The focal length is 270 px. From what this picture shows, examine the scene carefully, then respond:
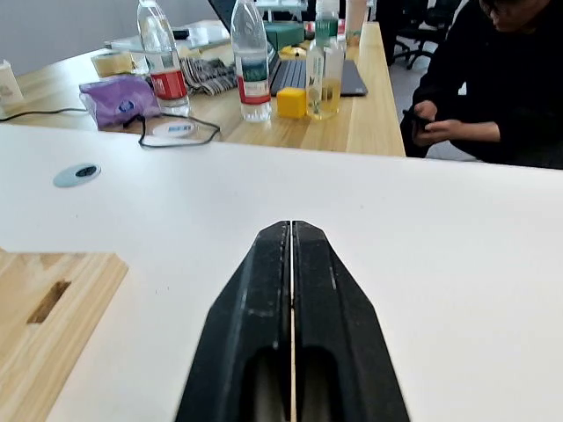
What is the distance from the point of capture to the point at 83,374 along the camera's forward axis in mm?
186

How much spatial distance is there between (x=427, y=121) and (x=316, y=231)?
0.972 metres

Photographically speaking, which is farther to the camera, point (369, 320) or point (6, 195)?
point (6, 195)

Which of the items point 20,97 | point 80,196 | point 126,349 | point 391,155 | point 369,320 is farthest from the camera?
point 20,97

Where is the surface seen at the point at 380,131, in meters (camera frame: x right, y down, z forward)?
(0.168, -0.159, 0.491)

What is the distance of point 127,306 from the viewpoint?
22.5cm

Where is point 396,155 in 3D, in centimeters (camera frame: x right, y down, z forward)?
(17.2, -10.0, 42.7)

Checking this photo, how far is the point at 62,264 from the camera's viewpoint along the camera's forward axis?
0.228 meters

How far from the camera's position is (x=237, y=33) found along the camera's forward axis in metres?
0.455

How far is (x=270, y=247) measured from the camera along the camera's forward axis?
7.6cm

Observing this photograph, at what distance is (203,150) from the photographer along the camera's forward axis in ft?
1.373

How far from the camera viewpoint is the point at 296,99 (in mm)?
527

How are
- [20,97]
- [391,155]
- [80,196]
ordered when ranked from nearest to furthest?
[80,196] < [391,155] < [20,97]

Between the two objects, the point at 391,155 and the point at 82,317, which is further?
the point at 391,155

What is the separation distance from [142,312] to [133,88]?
479mm

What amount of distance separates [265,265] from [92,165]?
439 mm

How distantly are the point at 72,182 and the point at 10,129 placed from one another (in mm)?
293

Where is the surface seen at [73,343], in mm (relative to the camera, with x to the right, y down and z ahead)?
(-154, 90, 191)

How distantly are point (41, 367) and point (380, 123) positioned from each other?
21.97 inches

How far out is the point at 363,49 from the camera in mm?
1010

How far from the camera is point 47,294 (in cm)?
20.7

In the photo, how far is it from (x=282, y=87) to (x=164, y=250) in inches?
21.59
